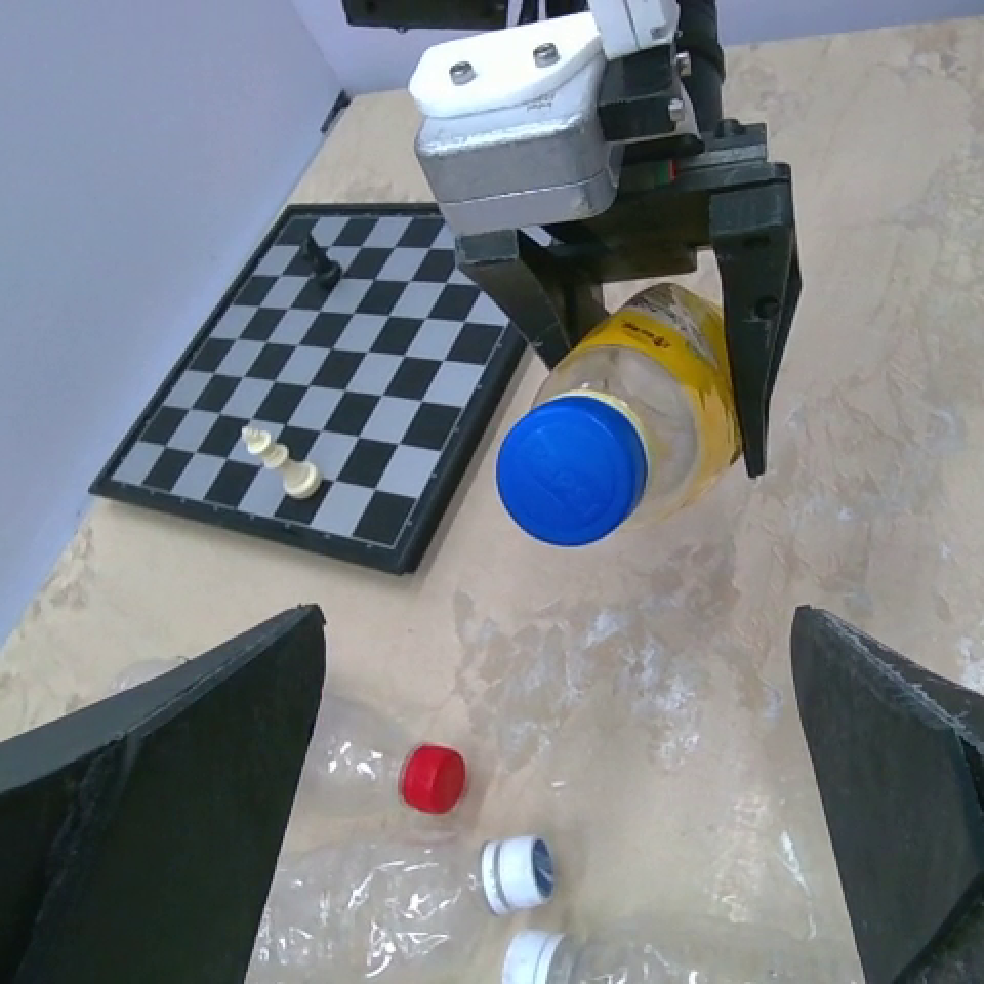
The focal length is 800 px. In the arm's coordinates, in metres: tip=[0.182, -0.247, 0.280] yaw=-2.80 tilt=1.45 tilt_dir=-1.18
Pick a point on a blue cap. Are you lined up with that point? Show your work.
Blue cap: at (570, 470)
Where the gripper would land, going straight down: (776, 866)
Offset right in the image ≈ 0.004 m
Offset up in the image ≈ 0.035 m
Image right, in the arm's axes = (cos(yaw), sin(yaw)) = (cos(-2.80), sin(-2.80)) = (-0.942, -0.335)
Image up, in the arm's axes = (-sin(yaw), cos(yaw)) = (0.335, -0.942)
Move = offset right × image right + offset up × image up = 0.004 × (-0.942, -0.335) + 0.035 × (0.335, -0.942) = (0.008, -0.034) m
Target = tip + move = (0.182, -0.247) + (0.008, -0.034) = (0.190, -0.281) m
Length of the move = √(0.008² + (-0.034)²) = 0.035 m
Lined up (within 0.02 m)? 0.035 ≥ 0.02, so no
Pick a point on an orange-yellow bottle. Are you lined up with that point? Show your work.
Orange-yellow bottle: at (624, 439)
Where the gripper would land, going straight down: (776, 866)
Offset right in the image ≈ 0.015 m (measured in the arm's xy plane; from this camera angle, the point appears left of the landing spot)
Offset up in the image ≈ 0.041 m
Image right, in the arm's axes = (cos(yaw), sin(yaw)) = (cos(-2.80), sin(-2.80)) = (-0.942, -0.335)
Image up, in the arm's axes = (-sin(yaw), cos(yaw)) = (0.335, -0.942)
Move = offset right × image right + offset up × image up = 0.015 × (-0.942, -0.335) + 0.041 × (0.335, -0.942) = (0.000, -0.044) m
Target = tip + move = (0.182, -0.247) + (0.000, -0.044) = (0.182, -0.291) m
Length of the move = √(0.000² + (-0.044)²) = 0.044 m
Lined up (within 0.02 m)? 0.044 ≥ 0.02, so no
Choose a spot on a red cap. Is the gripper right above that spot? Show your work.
Red cap: at (433, 784)
Where the gripper would land, going straight down: (776, 866)
Offset right in the image ≈ -0.152 m
Offset up in the image ≈ 0.039 m
Image right, in the arm's axes = (cos(yaw), sin(yaw)) = (cos(-2.80), sin(-2.80)) = (-0.942, -0.335)
Image up, in the arm's axes = (-sin(yaw), cos(yaw)) = (0.335, -0.942)
Move = offset right × image right + offset up × image up = -0.152 × (-0.942, -0.335) + 0.039 × (0.335, -0.942) = (0.156, 0.014) m
Target = tip + move = (0.182, -0.247) + (0.156, 0.014) = (0.338, -0.233) m
Length of the move = √(0.156² + 0.014²) = 0.157 m
Lined up (within 0.02 m)? 0.157 ≥ 0.02, so no
